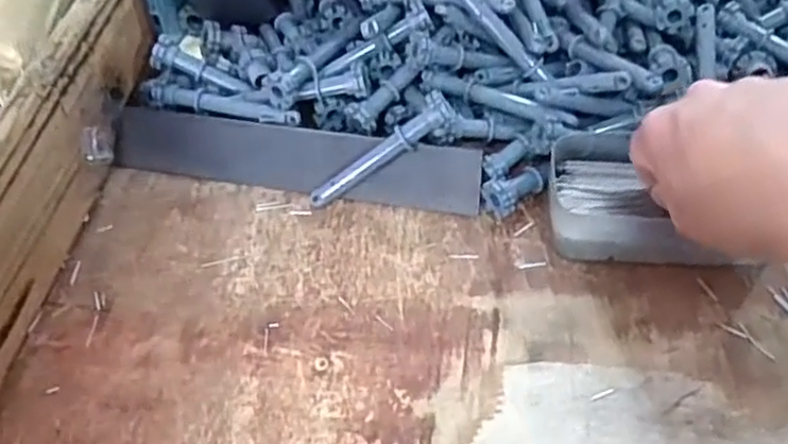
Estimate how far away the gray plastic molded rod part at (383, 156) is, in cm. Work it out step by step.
Endpoints: (311, 206), (447, 101)
True size ≈ 9.6 cm
Apparent size = √((447 - 311)² + (206 - 101)²) = 172 px
Focal length ≈ 710 px
Distance from the camera = focal length × true size / apparent size = 710 × 9.6 / 172 = 39.6 cm
